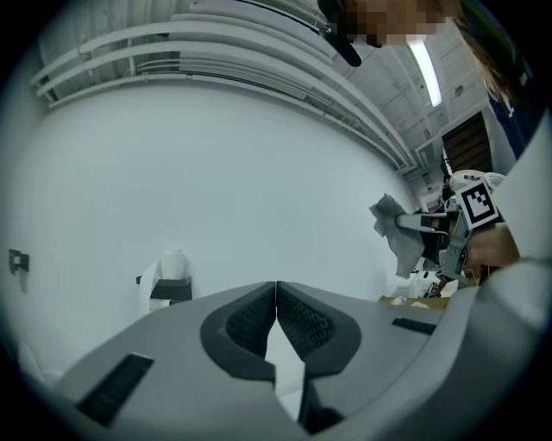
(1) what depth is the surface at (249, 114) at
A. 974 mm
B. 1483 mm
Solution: A
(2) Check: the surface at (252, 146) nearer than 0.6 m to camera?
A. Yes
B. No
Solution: B
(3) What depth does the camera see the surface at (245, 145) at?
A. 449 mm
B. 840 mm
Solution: B
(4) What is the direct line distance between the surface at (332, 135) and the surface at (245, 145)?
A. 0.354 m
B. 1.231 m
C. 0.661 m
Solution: B
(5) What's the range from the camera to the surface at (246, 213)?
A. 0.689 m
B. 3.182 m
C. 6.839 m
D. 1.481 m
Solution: A
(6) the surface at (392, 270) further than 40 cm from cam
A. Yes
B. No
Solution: A
